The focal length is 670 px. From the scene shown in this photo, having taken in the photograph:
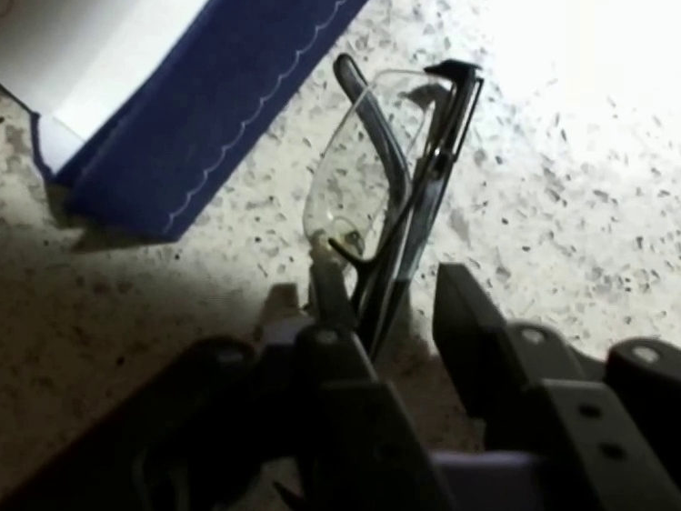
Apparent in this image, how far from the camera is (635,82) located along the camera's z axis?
0.652ft

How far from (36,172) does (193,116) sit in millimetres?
73

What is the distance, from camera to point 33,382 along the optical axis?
0.211 metres

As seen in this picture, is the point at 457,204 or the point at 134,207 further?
the point at 457,204

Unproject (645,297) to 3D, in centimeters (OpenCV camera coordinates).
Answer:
(8.7, 1.2, 20.6)

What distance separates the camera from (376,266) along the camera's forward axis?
194 mm

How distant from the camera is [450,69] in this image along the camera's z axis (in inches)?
7.73

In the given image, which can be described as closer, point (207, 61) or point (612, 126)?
point (207, 61)

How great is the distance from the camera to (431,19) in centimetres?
19.7

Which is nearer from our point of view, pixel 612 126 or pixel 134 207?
pixel 134 207

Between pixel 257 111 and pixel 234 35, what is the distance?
0.116ft

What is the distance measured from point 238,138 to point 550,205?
93mm

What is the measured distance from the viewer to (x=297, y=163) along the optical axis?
0.202 meters

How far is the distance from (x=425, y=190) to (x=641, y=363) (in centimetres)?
8.6

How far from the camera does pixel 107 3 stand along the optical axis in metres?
0.195

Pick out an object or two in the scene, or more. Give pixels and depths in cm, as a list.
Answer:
- case (215, 76): 15.7 cm
- counter (588, 275): 20.5 cm

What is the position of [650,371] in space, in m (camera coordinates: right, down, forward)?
(0.052, 0.020, 0.122)

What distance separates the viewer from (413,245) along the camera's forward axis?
0.197m
